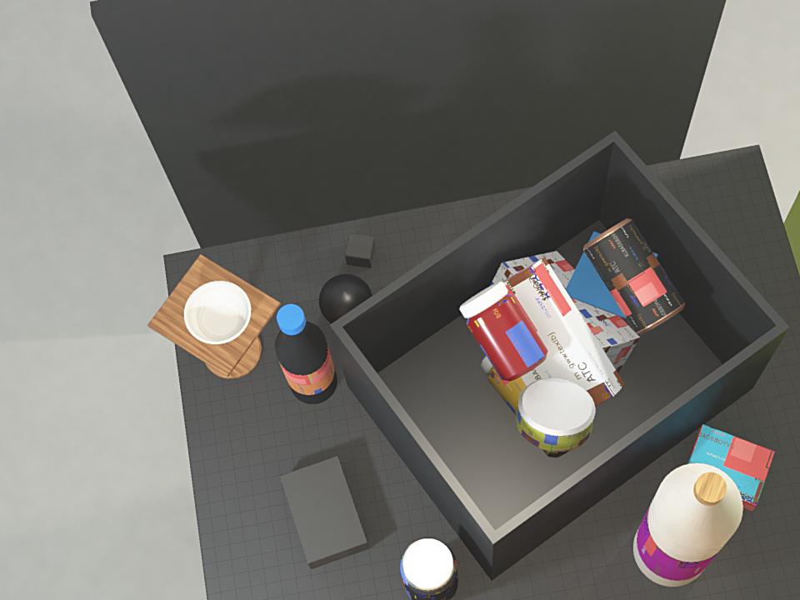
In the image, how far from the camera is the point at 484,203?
1829mm

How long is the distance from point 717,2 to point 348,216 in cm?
71.5

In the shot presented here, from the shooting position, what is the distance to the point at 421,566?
154.3 centimetres

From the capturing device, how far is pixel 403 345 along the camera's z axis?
5.662 feet

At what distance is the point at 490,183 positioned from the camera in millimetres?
2303

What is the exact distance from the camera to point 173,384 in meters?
2.66

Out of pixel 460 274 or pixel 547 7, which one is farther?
pixel 547 7

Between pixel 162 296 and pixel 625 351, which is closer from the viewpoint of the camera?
pixel 625 351

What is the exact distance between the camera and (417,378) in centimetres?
174.4

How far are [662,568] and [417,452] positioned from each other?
0.30 meters

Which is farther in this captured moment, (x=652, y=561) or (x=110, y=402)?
(x=110, y=402)

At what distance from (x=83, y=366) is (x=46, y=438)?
15.5 cm

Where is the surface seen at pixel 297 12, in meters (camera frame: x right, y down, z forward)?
(-0.128, -0.359, 1.748)

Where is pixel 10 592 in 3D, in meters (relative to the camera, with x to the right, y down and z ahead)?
(-0.706, 0.529, 2.537)

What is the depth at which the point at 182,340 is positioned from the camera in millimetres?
1637

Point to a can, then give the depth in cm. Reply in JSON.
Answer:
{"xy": [634, 277], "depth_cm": 158.6}

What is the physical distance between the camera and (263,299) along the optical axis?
165.0 cm

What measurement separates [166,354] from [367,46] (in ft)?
3.38
